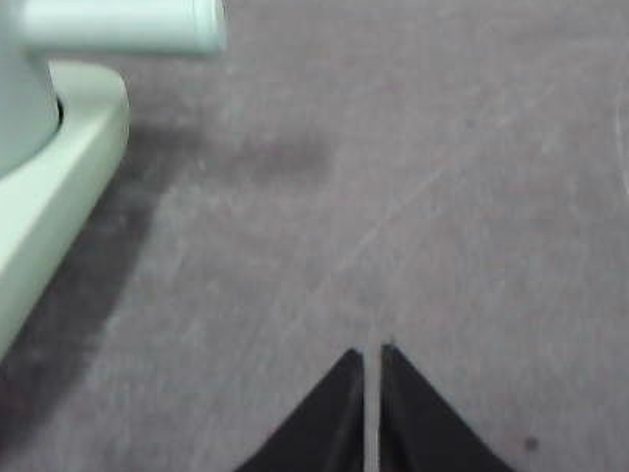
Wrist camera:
i need the depth for the spot at (x=604, y=430)
Reply in plain English.

Along the camera's viewing axis, the spot at (x=604, y=430) is 24.9 centimetres out.

How far do you reckon the spot at (x=413, y=33) is from the spot at (x=552, y=210)? Reply in plain English.

A string stretched from the spot at (x=413, y=33) to the spot at (x=552, y=210) would measure 27.0 centimetres.

Work out how far the spot at (x=87, y=468) is from the camera's viewpoint. Reply in plain English.

The depth of the spot at (x=87, y=468) is 25.2 centimetres.

what depth is the spot at (x=552, y=210) at
Reply in plain English.

The scene depth at the spot at (x=552, y=210) is 35.9 centimetres.

